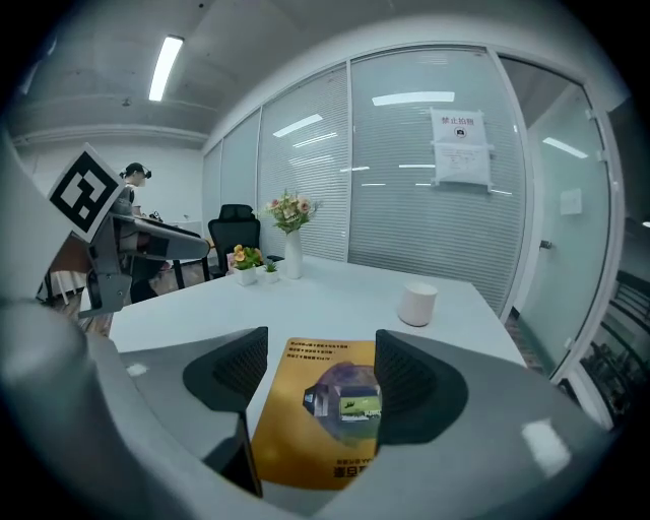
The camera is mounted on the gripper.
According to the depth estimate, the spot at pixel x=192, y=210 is 243.5 centimeters from the camera.
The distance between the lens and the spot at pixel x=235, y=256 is 48.6 centimeters.
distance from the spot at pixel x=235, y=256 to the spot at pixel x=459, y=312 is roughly 74.4 centimeters
